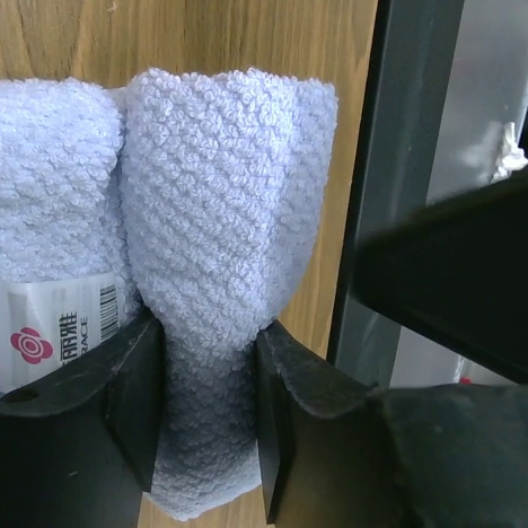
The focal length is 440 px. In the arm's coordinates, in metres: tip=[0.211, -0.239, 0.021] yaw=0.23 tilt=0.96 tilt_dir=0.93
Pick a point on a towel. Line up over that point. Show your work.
Towel: at (8, 161)
Spot straight below the gripper: (174, 298)
Offset right in the image ≈ -0.057 m
Offset up in the image ≈ 0.054 m
Image right, in the arm's axes = (cos(yaw), sin(yaw)) = (cos(0.23), sin(0.23)) = (0.974, 0.228)
Image up, in the arm's axes = (-sin(yaw), cos(yaw)) = (-0.228, 0.974)
Move = offset right · image right + offset up · image up = -0.057 · (0.974, 0.228) + 0.054 · (-0.228, 0.974) = (-0.068, 0.040) m
New position = tip + move = (0.211, -0.239) + (-0.068, 0.040) = (0.143, -0.199) m
Distance to move = √((-0.068)² + 0.040²) = 0.079 m
Lined up before moving (within 0.02 m)? 0.079 ≥ 0.02, so no
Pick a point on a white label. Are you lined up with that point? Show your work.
White label: at (45, 324)
Spot straight below the gripper: (174, 298)
Offset right in the image ≈ -0.055 m
Offset up in the image ≈ 0.016 m (as if seen from straight overhead; perspective puts the point's pixel below the landing spot)
Image right, in the arm's axes = (cos(yaw), sin(yaw)) = (cos(0.23), sin(0.23)) = (0.974, 0.228)
Image up, in the arm's axes = (-sin(yaw), cos(yaw)) = (-0.228, 0.974)
Move = offset right · image right + offset up · image up = -0.055 · (0.974, 0.228) + 0.016 · (-0.228, 0.974) = (-0.057, 0.003) m
New position = tip + move = (0.211, -0.239) + (-0.057, 0.003) = (0.154, -0.236) m
Distance to move = √((-0.057)² + 0.003²) = 0.057 m
Lined up (within 0.02 m)? 0.057 ≥ 0.02, so no
